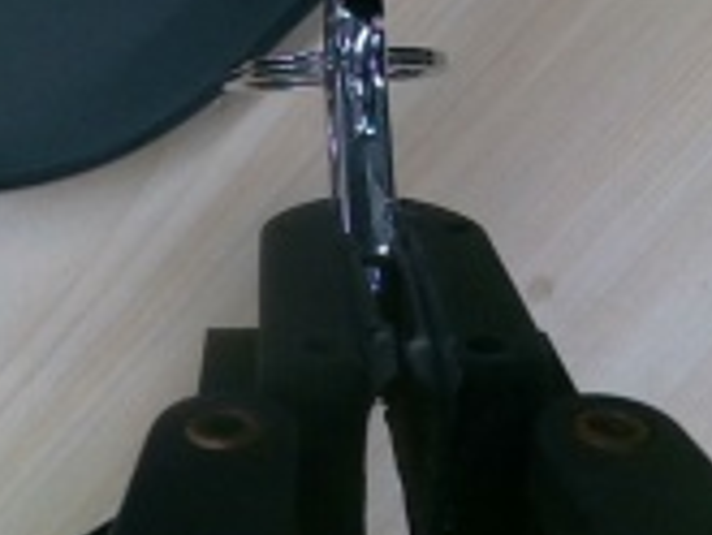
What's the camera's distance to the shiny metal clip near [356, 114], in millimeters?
~96 millimeters
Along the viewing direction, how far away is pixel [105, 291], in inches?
~7.7 inches
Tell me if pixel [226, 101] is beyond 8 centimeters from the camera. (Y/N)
Y
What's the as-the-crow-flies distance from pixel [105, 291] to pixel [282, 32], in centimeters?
~6.7 centimeters
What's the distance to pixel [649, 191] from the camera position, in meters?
~0.226 meters
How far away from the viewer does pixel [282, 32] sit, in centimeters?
~19.7 centimeters
